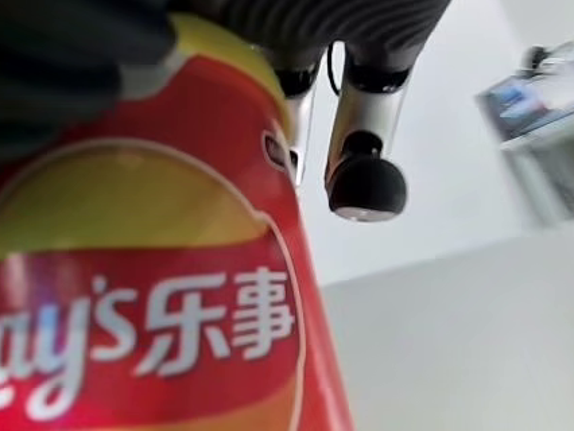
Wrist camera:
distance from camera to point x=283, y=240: 6.9 centimeters.
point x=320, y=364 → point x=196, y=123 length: 4.2 centimeters.
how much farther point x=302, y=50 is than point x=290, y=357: 3.1 centimeters.
